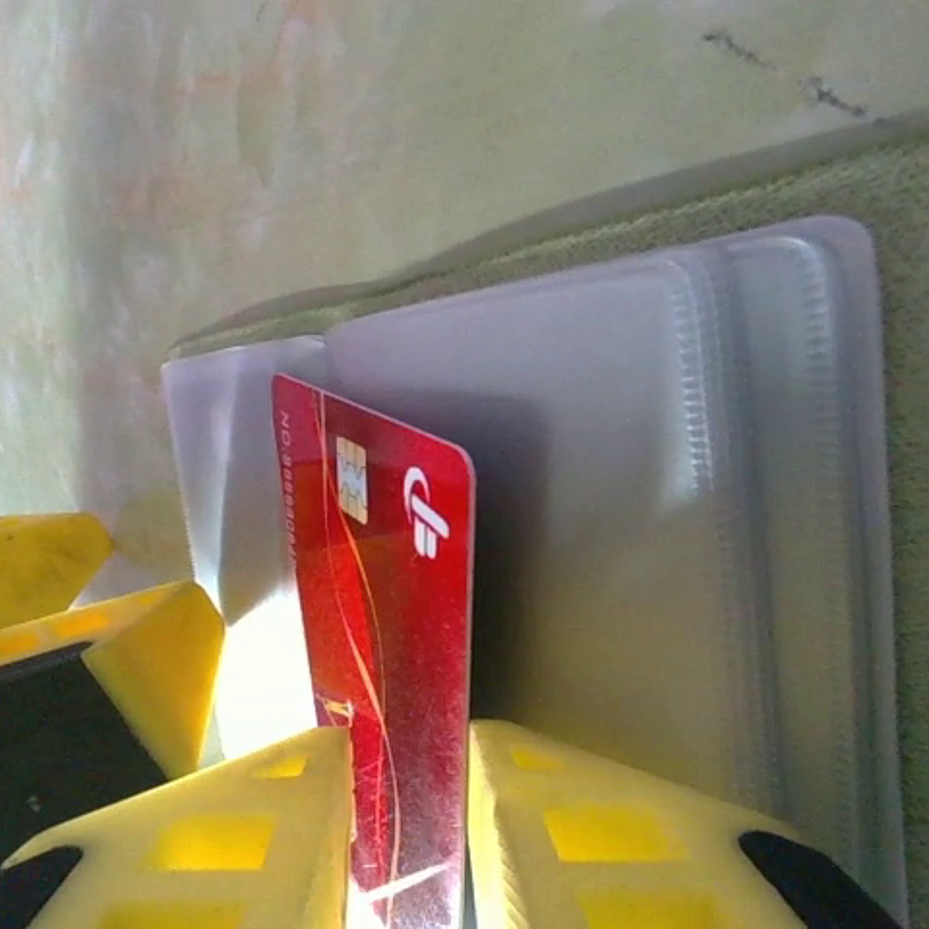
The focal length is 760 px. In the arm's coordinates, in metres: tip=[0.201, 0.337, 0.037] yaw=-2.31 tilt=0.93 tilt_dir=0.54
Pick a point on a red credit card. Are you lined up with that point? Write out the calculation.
Red credit card: pixel (382, 660)
Going straight down, the gripper lands at: (439, 746)
Error right in the picture: about -0.013 m
Error up in the picture: about 0.007 m
Picture right, in the arm's axes = (cos(yaw), sin(yaw)) = (cos(-2.31), sin(-2.31)) = (-0.674, -0.739)
Picture up, in the arm's axes = (-sin(yaw), cos(yaw)) = (0.739, -0.674)
Move = error right * picture right + error up * picture up = -0.013 * (-0.674, -0.739) + 0.007 * (0.739, -0.674) = (0.014, 0.005) m
Target = tip + move = (0.201, 0.337) + (0.014, 0.005) = (0.215, 0.342) m
Length of the move = sqrt(0.014^2 + 0.005^2) = 0.015 m
Lined up (within 0.02 m)? 0.015 < 0.02, so yes
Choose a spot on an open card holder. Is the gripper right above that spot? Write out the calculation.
Open card holder: pixel (639, 482)
Going straight down, the gripper lands at: (439, 746)
Error right in the picture: about 0.016 m
Error up in the picture: about 0.035 m
Picture right, in the arm's axes = (cos(yaw), sin(yaw)) = (cos(-2.31), sin(-2.31)) = (-0.674, -0.739)
Picture up, in the arm's axes = (-sin(yaw), cos(yaw)) = (0.739, -0.674)
Move = error right * picture right + error up * picture up = 0.016 * (-0.674, -0.739) + 0.035 * (0.739, -0.674) = (0.015, -0.035) m
Target = tip + move = (0.201, 0.337) + (0.015, -0.035) = (0.216, 0.302) m
Length of the move = sqrt(0.015^2 + (-0.035)^2) = 0.038 m
Lined up (within 0.02 m)? 0.038 >= 0.02, so no
